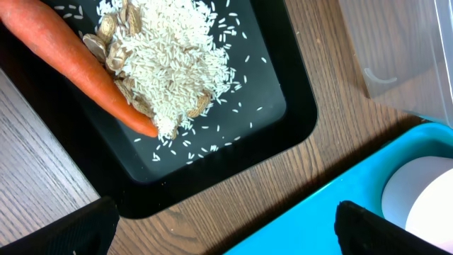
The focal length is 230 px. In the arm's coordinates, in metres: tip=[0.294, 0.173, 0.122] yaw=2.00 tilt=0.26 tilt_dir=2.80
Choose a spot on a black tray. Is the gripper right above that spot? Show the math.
Black tray: pixel (146, 185)
Where the gripper would land: (202, 128)
Gap right in the picture ≈ -0.054 m
Gap up in the picture ≈ -0.056 m
Picture right, in the arm's axes = (cos(yaw), sin(yaw)) = (cos(2.00), sin(2.00)) = (-0.416, 0.909)
Picture up, in the arm's axes = (-sin(yaw), cos(yaw)) = (-0.909, -0.416)
Move = gap right × picture right + gap up × picture up = -0.054 × (-0.416, 0.909) + (-0.056) × (-0.909, -0.416) = (0.073, -0.026) m
New position = tip + move = (0.294, 0.173) + (0.073, -0.026) = (0.367, 0.147) m
Length of the move = √(0.073² + (-0.026)²) = 0.077 m
Lined up (within 0.02 m)? 0.077 ≥ 0.02, so no
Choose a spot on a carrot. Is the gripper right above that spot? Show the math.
Carrot: pixel (29, 18)
Where the gripper would land: (202, 128)
Gap right in the picture ≈ -0.111 m
Gap up in the picture ≈ 0.085 m
Picture right, in the arm's axes = (cos(yaw), sin(yaw)) = (cos(2.00), sin(2.00)) = (-0.416, 0.909)
Picture up, in the arm's axes = (-sin(yaw), cos(yaw)) = (-0.909, -0.416)
Move = gap right × picture right + gap up × picture up = -0.111 × (-0.416, 0.909) + 0.085 × (-0.909, -0.416) = (-0.031, -0.136) m
New position = tip + move = (0.294, 0.173) + (-0.031, -0.136) = (0.263, 0.037) m
Length of the move = √((-0.031)² + (-0.136)²) = 0.139 m
Lined up (within 0.02 m)? 0.139 ≥ 0.02, so no
